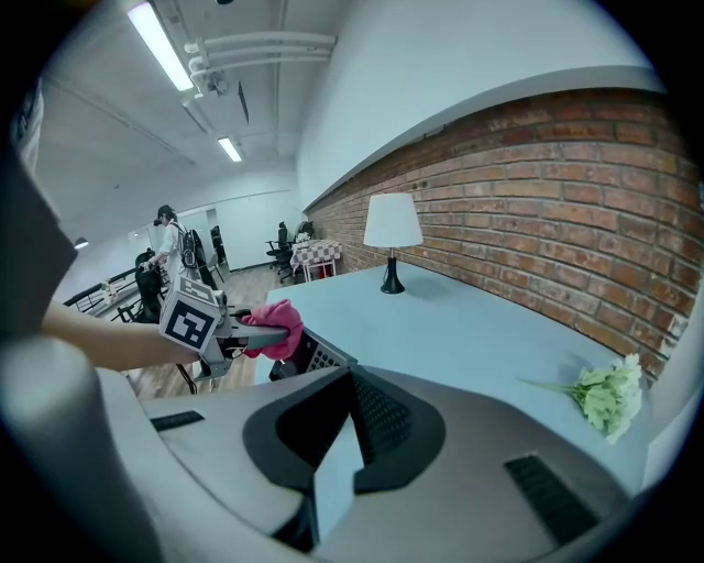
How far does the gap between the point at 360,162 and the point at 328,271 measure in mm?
1988

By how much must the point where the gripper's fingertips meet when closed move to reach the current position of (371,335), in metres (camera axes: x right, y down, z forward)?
(0.060, 0.100, 0.324)

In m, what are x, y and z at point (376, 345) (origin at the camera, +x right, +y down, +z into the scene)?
(0.063, 0.166, 0.393)

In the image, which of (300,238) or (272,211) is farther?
(272,211)

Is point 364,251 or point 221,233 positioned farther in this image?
point 221,233

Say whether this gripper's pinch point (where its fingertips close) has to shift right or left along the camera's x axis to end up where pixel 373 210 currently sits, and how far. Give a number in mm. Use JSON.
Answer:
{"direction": "right", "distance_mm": 82}

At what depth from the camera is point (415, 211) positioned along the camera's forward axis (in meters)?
0.52

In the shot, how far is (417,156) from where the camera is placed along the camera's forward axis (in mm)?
691

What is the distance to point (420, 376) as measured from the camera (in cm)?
28.9

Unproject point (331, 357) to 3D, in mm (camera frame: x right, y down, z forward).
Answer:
(-30, 118, 233)

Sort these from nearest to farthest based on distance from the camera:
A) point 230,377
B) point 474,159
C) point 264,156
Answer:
point 474,159, point 230,377, point 264,156

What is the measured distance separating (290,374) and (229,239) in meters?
4.90

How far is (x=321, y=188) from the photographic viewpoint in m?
1.90

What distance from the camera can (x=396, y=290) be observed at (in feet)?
2.10

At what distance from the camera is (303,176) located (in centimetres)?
290.6

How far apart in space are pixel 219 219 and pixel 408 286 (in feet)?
16.37

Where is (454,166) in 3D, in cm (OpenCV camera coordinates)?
(42.7, -46.7, 53.7)

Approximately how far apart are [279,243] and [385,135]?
370.3 centimetres

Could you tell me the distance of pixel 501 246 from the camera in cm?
46.2

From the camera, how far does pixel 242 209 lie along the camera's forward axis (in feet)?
12.05

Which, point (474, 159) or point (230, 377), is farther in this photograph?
point (230, 377)

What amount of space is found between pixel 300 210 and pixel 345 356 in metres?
4.55

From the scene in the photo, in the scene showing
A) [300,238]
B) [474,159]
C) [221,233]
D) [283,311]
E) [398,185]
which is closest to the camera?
[283,311]

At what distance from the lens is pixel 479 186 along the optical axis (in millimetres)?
476

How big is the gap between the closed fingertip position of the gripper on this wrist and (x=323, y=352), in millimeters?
157

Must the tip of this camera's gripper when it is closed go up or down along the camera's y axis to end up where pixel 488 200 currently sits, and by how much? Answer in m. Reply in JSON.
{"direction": "up", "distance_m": 0.337}

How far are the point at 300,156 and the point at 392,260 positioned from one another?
3.45 metres
